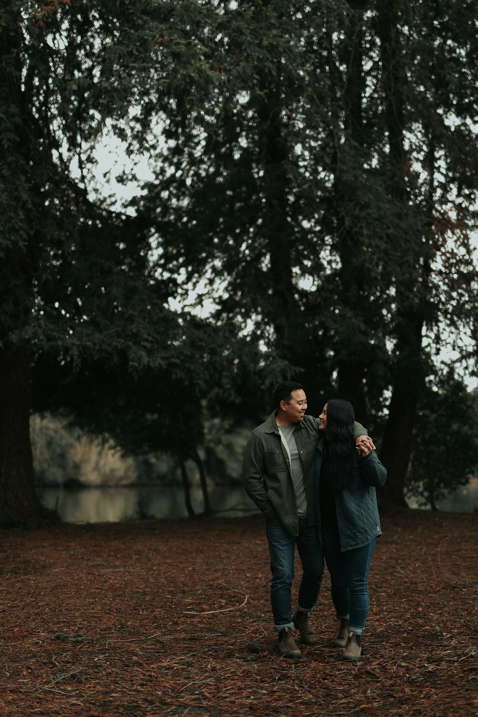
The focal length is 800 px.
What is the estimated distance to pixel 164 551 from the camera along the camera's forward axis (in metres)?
10.1

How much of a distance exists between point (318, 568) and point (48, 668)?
1801 millimetres

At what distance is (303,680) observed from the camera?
4.55 m

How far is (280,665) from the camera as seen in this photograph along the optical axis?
4.88 meters

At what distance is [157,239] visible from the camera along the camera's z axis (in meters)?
12.5

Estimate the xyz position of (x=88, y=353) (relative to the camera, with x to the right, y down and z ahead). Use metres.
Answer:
(-1.96, -0.06, 10.41)

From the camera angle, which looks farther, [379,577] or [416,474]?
[416,474]

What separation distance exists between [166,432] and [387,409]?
188 inches

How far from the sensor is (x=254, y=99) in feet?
34.9

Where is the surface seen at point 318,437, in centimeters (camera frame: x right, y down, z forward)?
(52, 52, 526)

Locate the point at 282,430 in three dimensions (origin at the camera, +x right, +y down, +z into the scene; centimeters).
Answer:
(29, 48, 527)

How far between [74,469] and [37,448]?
162 inches

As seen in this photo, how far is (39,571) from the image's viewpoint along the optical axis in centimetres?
862

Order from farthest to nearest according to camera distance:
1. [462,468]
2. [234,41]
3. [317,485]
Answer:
[462,468], [234,41], [317,485]

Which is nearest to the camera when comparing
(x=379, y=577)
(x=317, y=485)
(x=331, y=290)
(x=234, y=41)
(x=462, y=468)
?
(x=317, y=485)

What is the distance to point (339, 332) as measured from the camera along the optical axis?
36.3 ft

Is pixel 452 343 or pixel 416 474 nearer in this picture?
pixel 452 343

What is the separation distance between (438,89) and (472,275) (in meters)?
2.99

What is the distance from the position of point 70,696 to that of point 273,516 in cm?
161

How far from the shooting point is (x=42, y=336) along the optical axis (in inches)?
384

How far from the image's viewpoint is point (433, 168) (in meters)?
12.1

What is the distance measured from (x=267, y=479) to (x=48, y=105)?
287 inches

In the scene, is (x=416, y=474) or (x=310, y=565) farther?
(x=416, y=474)
